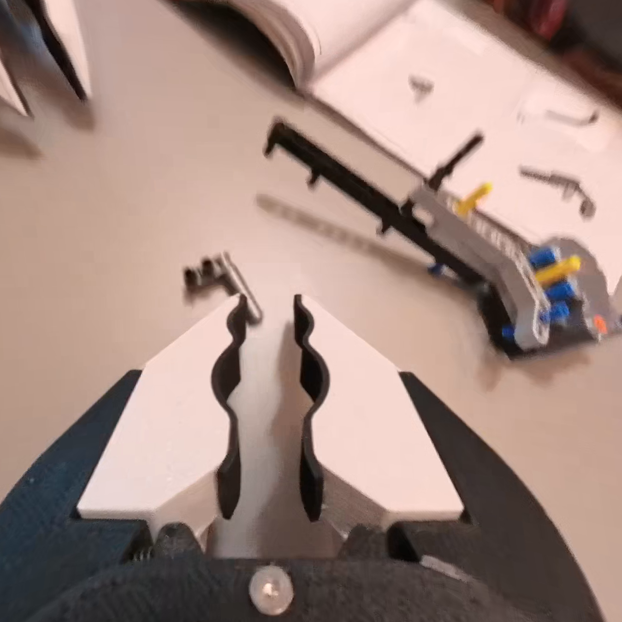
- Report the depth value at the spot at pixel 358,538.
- Around 58 millimetres
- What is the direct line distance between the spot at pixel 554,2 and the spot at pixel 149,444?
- Around 342 millimetres
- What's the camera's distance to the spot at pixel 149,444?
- Around 69 millimetres
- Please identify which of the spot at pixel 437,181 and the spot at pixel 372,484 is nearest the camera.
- The spot at pixel 372,484
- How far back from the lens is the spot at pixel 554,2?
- Around 262 millimetres
